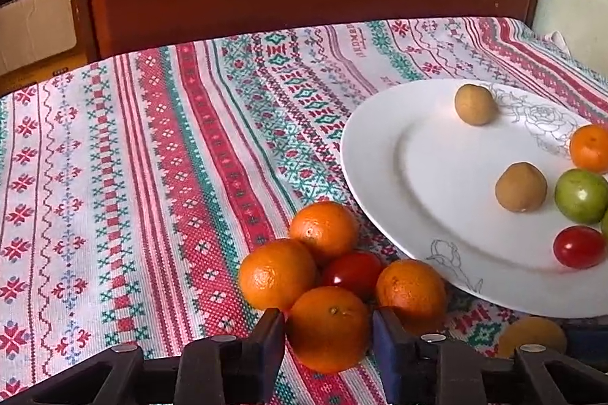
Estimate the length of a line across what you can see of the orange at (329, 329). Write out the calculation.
True size: about 3.1 cm
Endpoints: (311, 289), (347, 368)
Size in pixels = sqrt((347 - 311)^2 + (368 - 289)^2) = 87 px
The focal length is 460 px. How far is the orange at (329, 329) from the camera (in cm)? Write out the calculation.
Distance from the camera = focal length * true size / size in pixels = 460 * 3.1 / 87 = 16.4 cm
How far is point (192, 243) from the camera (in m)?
0.203
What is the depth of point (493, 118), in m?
0.299
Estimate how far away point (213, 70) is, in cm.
31.6
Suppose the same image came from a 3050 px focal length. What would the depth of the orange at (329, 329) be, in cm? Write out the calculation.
Distance from the camera = focal length * true size / size in pixels = 3050 * 3.1 / 87 = 108.7 cm
